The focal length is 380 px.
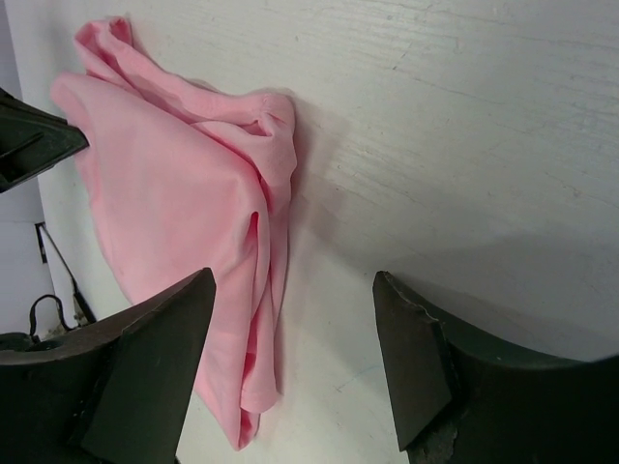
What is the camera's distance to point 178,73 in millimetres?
226

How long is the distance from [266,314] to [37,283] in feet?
2.781

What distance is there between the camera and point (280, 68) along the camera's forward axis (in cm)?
16.2

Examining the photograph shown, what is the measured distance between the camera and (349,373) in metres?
0.175

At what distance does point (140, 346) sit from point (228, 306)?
0.358 feet

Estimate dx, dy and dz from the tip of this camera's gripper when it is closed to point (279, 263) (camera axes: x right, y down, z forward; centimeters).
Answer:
(-0.9, -0.4, 3.8)

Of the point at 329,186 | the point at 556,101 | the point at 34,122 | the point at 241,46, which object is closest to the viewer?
the point at 556,101

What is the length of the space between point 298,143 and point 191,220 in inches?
3.08

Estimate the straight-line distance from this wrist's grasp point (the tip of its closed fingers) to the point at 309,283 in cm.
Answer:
3.3

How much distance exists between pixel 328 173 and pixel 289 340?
0.321ft

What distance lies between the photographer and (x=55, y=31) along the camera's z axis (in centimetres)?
38.9

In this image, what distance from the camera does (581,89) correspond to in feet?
0.294

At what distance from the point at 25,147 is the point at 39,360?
1.115 ft

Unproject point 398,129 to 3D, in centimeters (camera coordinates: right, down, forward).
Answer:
(3.0, -3.7, 12.8)

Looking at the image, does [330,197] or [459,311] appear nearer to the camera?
[459,311]

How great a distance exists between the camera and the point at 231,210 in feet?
0.569

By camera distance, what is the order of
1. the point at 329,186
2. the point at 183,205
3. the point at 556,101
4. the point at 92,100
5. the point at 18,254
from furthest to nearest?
1. the point at 18,254
2. the point at 92,100
3. the point at 183,205
4. the point at 329,186
5. the point at 556,101

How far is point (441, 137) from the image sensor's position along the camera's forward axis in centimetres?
11.8

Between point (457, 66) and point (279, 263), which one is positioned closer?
point (457, 66)

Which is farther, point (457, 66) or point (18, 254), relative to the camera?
point (18, 254)

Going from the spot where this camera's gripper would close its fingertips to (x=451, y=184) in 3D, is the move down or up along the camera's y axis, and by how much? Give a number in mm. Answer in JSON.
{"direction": "up", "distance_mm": 33}

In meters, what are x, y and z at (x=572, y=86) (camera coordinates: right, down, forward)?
(0.064, -0.037, 0.091)

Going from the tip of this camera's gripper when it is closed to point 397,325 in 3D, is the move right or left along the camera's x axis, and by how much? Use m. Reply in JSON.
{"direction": "right", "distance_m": 0.033}

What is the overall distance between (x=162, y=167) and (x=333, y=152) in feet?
0.361

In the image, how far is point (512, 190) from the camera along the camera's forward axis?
0.349ft

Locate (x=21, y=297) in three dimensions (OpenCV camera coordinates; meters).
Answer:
(-0.622, 0.128, 0.809)

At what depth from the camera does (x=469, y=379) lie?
0.067 metres
